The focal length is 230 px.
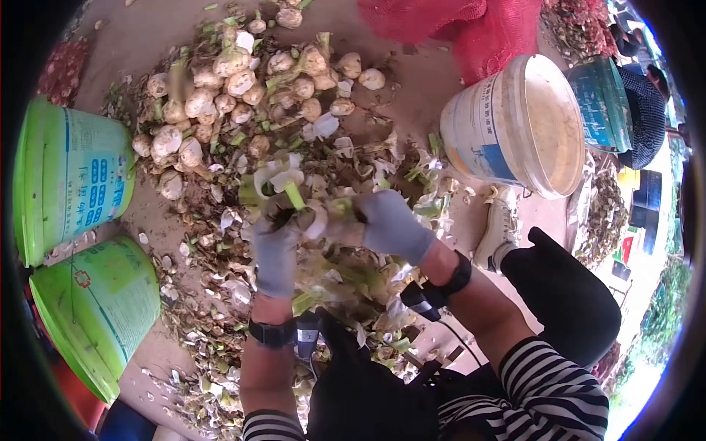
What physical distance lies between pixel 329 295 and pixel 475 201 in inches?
16.56

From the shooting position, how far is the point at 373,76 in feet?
1.240

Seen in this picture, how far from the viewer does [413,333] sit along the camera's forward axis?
0.550 metres

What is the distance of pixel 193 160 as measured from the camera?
1.022 ft

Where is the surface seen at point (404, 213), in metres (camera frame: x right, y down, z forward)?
(0.058, 0.001, 0.266)

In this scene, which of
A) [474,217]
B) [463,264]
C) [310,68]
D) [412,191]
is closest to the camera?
[463,264]

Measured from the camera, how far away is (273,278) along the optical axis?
0.264m

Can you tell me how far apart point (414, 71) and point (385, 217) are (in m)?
0.388

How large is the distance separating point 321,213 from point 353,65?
292mm

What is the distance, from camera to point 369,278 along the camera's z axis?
345 mm

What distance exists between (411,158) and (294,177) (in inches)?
10.62

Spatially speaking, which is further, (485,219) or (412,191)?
(485,219)

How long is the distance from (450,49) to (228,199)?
63.2 cm

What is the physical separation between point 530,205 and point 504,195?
213 millimetres

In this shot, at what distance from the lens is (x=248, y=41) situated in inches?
10.58

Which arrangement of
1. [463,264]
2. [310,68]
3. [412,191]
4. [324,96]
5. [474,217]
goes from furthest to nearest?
[474,217]
[412,191]
[324,96]
[310,68]
[463,264]

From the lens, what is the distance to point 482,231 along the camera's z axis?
544 mm

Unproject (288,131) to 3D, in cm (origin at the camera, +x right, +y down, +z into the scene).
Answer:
(-13.1, -15.9, 40.7)

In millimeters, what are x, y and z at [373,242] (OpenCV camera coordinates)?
(21, 35, 268)

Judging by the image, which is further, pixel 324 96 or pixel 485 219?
pixel 485 219

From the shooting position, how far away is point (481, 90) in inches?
12.35

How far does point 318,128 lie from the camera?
389 mm

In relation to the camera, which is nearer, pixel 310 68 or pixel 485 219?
pixel 310 68
